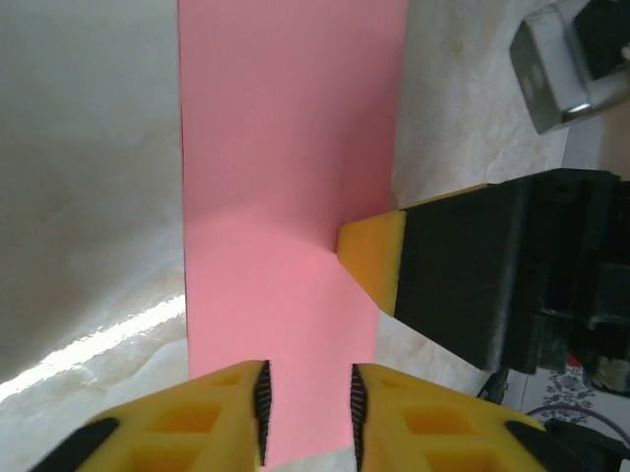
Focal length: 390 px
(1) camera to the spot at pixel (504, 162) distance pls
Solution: 33.3 cm.
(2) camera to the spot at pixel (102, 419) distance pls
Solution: 6.4 cm.
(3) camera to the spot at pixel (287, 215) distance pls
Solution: 14.7 cm.
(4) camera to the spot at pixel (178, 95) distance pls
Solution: 10.4 cm.
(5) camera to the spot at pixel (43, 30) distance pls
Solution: 8.0 cm.
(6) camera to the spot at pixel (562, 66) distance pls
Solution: 13.0 cm.
